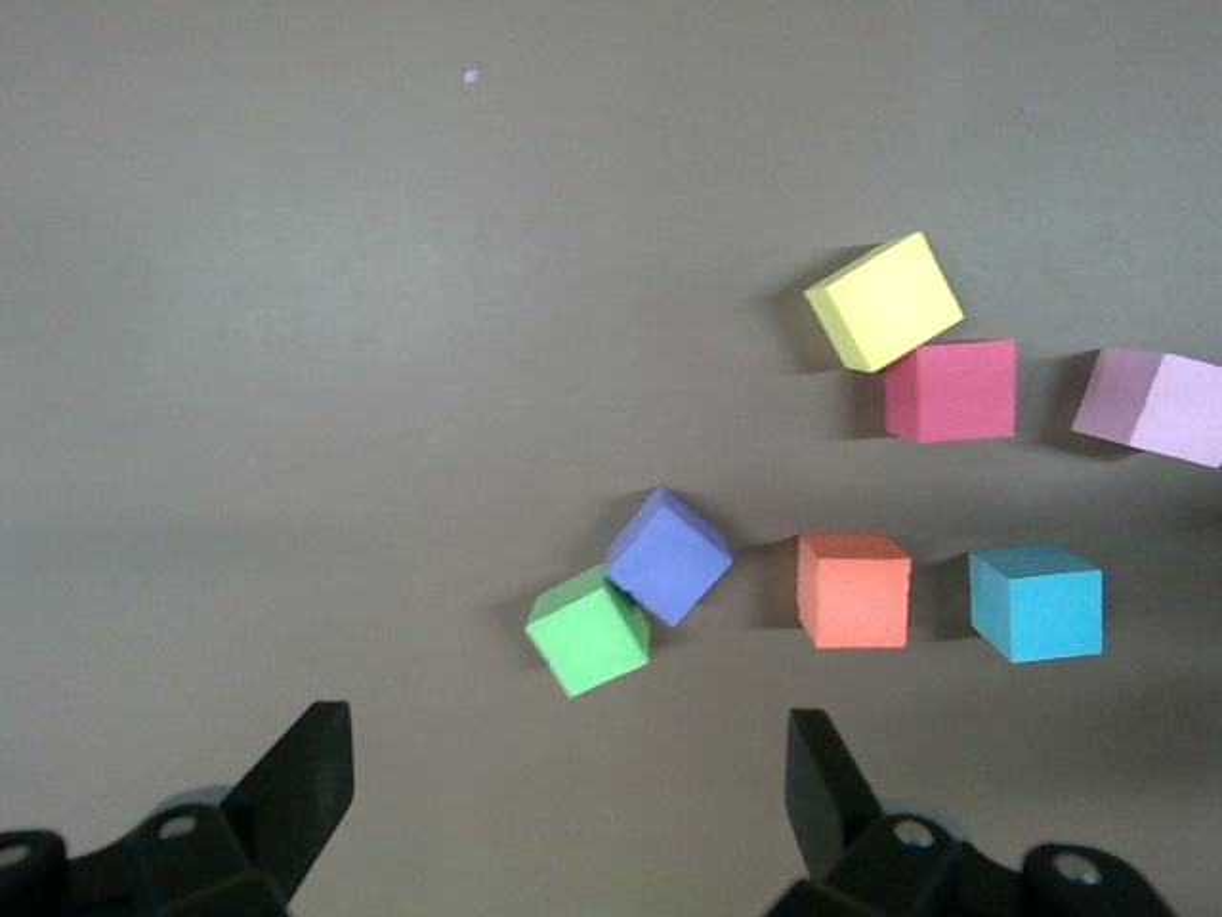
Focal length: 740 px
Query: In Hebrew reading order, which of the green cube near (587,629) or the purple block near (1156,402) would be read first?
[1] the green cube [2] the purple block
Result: [2]
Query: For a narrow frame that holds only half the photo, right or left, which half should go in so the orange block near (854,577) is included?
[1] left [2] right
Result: [2]
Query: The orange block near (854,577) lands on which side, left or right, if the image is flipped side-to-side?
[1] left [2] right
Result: [1]
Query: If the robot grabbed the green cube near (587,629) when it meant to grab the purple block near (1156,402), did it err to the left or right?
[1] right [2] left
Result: [2]
